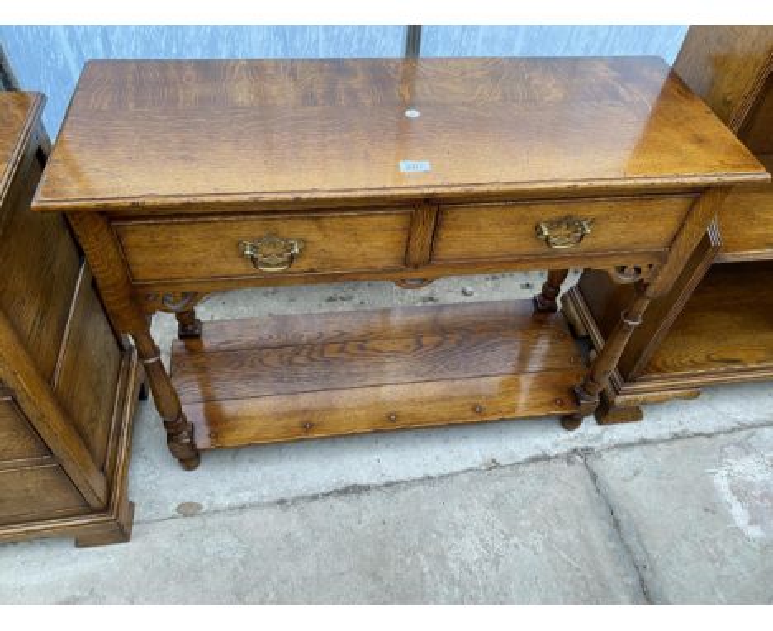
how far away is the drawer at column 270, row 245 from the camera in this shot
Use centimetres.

124.5 cm

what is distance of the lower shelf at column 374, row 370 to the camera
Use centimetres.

181.5 cm

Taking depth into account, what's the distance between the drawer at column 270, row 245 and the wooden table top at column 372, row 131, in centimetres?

23.3 cm

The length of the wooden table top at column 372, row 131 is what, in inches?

39.7 in

